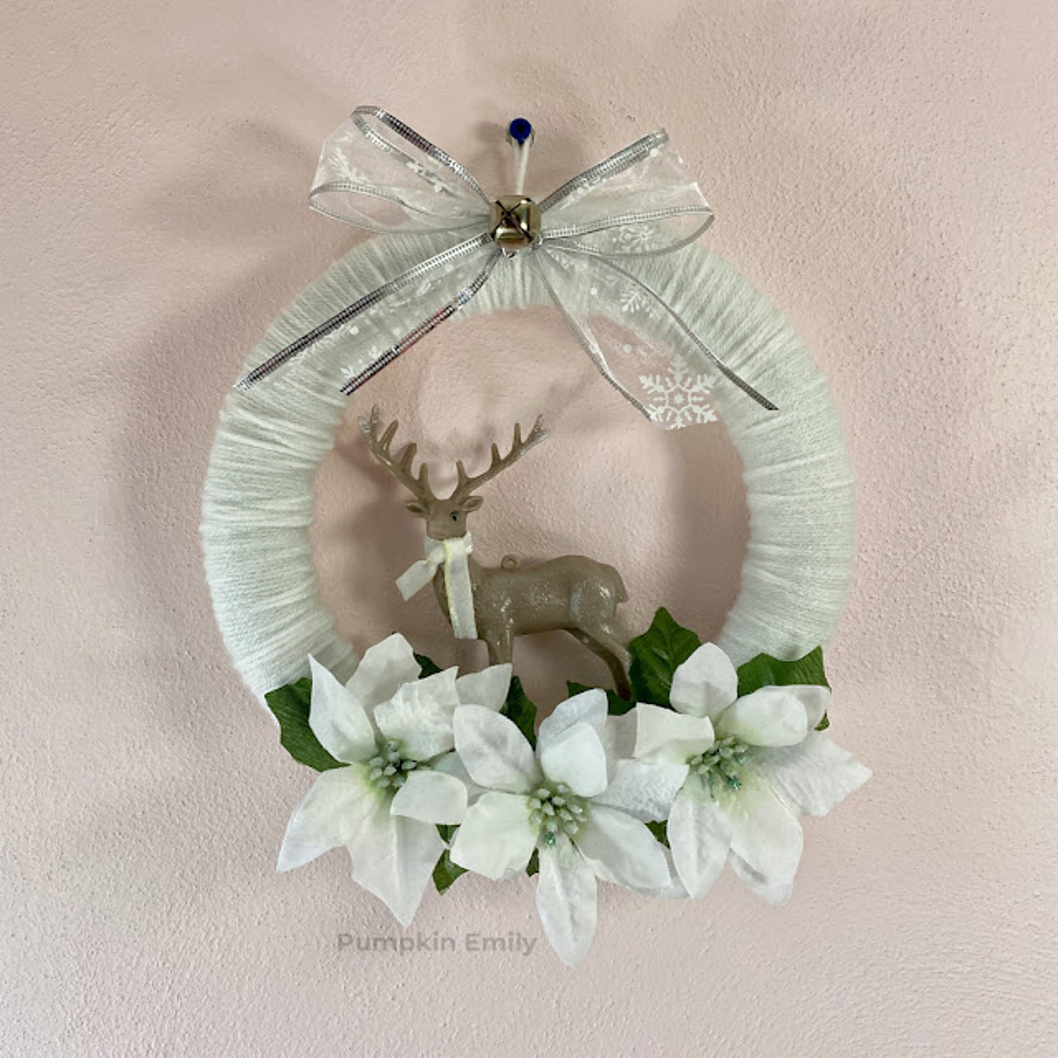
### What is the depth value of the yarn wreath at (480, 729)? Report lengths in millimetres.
It's roughly 431 millimetres from the lens.

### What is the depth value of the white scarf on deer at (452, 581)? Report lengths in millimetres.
It's roughly 447 millimetres from the lens.

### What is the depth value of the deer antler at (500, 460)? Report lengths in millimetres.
It's roughly 454 millimetres from the lens.

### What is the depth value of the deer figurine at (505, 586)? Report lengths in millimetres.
It's roughly 454 millimetres from the lens.

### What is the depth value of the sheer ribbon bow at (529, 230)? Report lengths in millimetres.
It's roughly 432 millimetres from the lens.

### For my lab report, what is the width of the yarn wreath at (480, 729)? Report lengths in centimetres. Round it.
It measures about 27 centimetres.

